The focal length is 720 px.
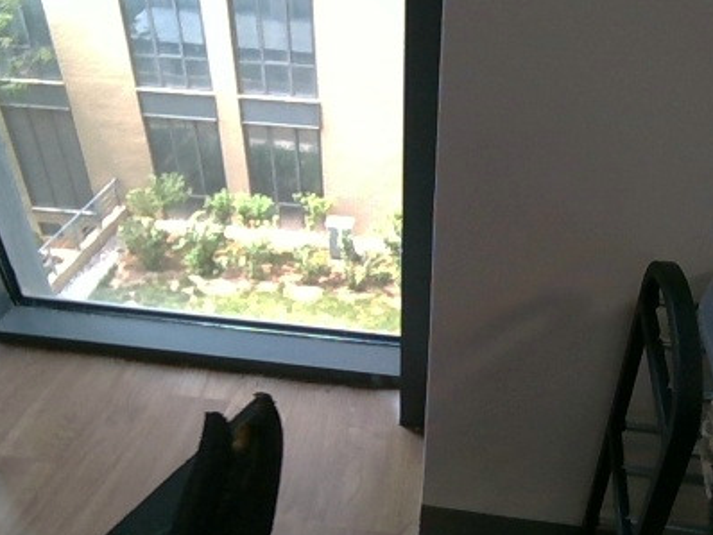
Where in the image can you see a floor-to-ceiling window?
[174, 63]

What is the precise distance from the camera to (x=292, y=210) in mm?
1107

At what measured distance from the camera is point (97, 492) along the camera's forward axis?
104.4 cm

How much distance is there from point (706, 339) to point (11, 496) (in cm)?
95.7

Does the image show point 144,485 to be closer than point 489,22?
No

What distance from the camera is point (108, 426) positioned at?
3.776 ft

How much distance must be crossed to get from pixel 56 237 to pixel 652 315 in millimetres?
1045

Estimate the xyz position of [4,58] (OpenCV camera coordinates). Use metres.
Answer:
(-0.506, -0.303, 1.077)

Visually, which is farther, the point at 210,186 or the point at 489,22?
the point at 210,186

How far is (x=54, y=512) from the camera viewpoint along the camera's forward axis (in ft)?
3.35

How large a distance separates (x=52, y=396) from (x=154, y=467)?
10.38 inches

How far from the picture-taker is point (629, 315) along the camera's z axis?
623 mm

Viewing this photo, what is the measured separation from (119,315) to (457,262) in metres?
0.89

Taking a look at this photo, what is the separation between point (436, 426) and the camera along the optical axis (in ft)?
2.48

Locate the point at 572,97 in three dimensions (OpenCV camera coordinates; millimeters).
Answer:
(162, -128, 526)

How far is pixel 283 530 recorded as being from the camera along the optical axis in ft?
3.17

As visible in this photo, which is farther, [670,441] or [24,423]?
[24,423]

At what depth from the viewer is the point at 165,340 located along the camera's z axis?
127.4cm
